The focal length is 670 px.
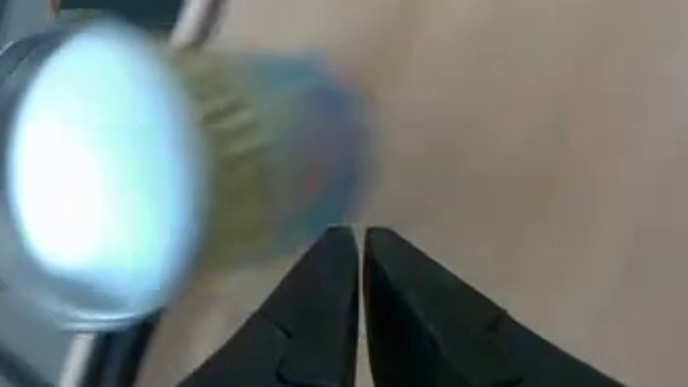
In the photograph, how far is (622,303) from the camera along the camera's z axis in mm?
201

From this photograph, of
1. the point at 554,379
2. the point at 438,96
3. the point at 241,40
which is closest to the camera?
the point at 554,379

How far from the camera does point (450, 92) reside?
0.209m

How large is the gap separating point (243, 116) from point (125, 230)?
37 millimetres

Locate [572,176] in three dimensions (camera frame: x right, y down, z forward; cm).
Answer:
(6.7, -0.5, 20.2)

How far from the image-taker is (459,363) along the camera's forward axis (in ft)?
0.215

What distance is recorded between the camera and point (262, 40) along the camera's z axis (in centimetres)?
23.2

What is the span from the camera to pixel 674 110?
190 millimetres

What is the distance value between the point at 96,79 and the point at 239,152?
1.40 inches

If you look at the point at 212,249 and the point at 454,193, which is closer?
the point at 212,249

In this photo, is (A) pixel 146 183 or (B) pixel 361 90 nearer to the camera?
(A) pixel 146 183

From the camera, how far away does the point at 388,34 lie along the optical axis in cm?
21.3

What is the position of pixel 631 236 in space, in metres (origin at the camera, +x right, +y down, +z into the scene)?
(0.081, 0.012, 0.199)

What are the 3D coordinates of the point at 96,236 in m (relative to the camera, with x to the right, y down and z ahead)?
(-0.056, 0.010, 0.148)

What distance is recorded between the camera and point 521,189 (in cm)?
20.7

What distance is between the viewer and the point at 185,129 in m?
0.136

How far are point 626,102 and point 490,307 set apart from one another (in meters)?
0.137

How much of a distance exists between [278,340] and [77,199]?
9.8 cm

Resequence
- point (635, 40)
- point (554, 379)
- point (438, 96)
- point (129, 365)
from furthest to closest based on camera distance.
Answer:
point (129, 365), point (438, 96), point (635, 40), point (554, 379)

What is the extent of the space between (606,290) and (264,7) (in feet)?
0.465

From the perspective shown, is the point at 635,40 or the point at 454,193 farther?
the point at 454,193

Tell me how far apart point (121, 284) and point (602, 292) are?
5.35 inches

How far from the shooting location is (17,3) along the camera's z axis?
130.7 centimetres
